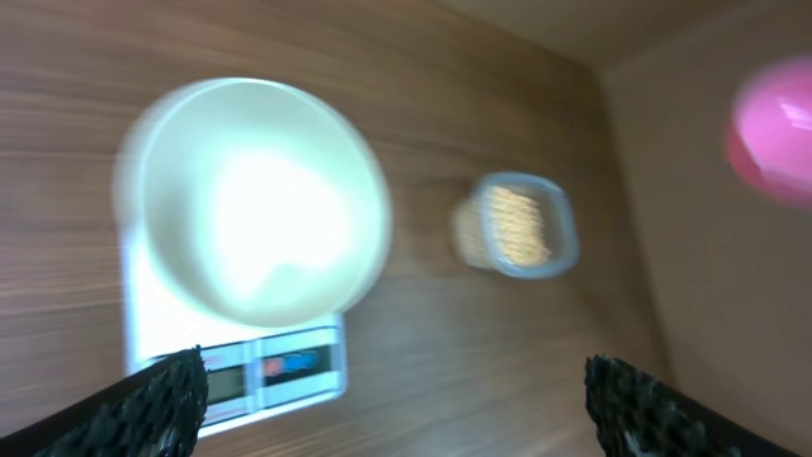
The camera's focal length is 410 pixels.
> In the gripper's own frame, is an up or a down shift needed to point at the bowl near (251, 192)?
Down
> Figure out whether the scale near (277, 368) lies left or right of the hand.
Left
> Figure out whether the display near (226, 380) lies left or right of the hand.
Left
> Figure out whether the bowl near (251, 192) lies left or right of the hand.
Left
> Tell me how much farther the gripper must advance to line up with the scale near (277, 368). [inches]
~6.7in
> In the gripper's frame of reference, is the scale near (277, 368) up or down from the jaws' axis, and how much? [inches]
Down 6.6in
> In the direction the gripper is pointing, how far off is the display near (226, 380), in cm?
~14.9cm
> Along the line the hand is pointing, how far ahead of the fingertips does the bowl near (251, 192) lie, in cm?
~23.0cm
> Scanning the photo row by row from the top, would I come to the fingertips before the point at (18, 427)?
Yes
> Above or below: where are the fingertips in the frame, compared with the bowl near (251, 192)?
Below
